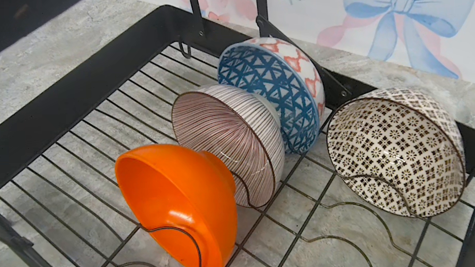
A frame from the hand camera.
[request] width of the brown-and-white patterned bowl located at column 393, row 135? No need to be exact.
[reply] 11 cm
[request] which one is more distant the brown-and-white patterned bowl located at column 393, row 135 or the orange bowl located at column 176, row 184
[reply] the brown-and-white patterned bowl
